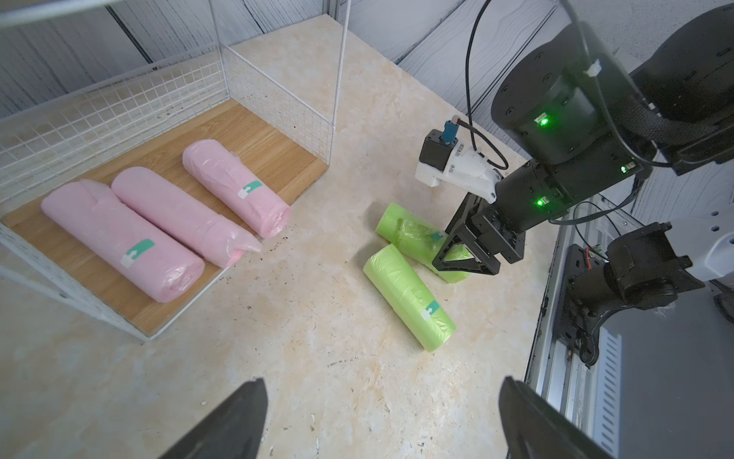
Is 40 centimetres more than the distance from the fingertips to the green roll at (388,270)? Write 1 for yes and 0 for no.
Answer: 1
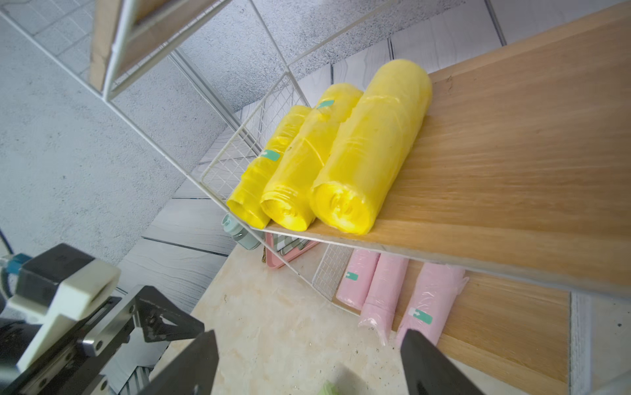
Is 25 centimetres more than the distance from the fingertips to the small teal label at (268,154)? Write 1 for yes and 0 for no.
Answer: 1
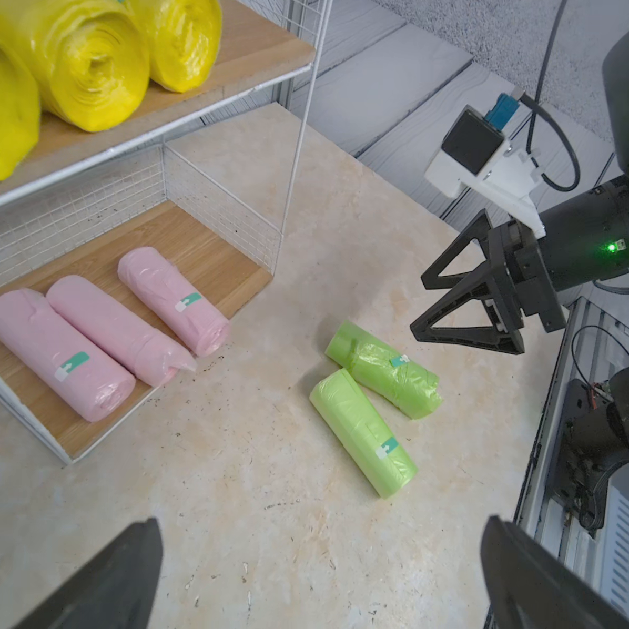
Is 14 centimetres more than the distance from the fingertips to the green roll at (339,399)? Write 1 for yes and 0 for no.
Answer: 0
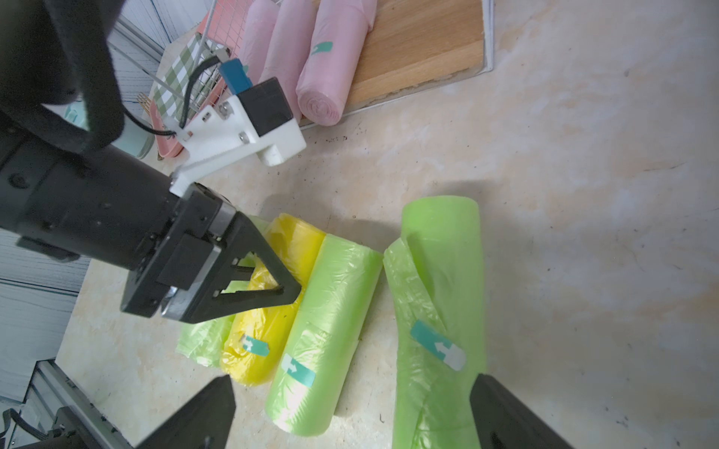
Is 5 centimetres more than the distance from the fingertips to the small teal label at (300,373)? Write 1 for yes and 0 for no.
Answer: 0
